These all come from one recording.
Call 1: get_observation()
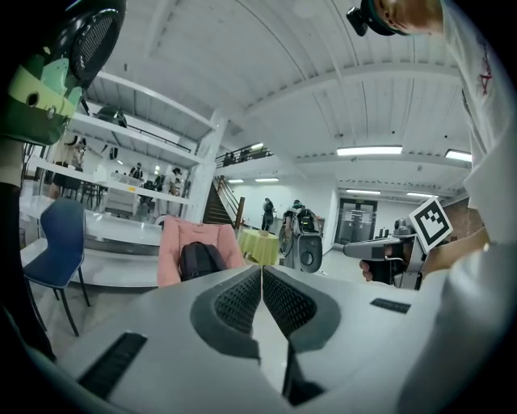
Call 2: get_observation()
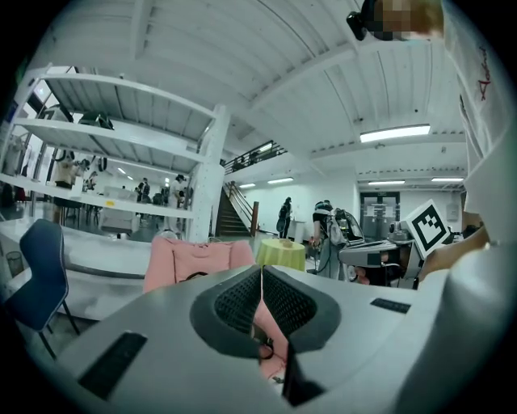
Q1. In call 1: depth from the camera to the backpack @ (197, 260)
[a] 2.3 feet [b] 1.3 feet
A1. a

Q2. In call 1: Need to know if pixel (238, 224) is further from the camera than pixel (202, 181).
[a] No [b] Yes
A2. b

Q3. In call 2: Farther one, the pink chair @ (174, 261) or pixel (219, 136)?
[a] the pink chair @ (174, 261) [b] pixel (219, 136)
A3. b

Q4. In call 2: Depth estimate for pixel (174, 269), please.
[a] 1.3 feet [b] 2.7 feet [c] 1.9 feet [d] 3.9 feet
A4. c

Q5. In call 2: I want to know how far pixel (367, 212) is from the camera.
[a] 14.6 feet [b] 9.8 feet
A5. a

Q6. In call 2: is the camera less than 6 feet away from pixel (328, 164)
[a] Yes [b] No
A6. b

